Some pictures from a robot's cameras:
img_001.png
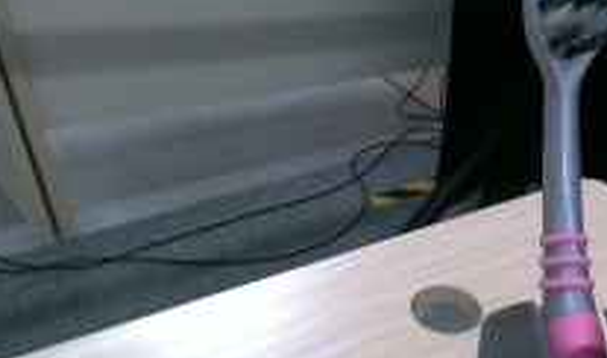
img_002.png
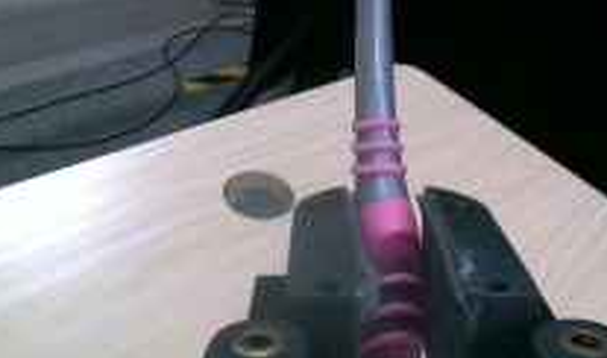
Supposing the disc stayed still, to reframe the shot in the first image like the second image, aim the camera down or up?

down

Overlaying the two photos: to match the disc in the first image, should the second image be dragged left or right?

right

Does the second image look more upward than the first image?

no

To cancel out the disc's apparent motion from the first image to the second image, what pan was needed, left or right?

left

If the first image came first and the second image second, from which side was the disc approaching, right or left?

right

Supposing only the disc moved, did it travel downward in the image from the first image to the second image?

no

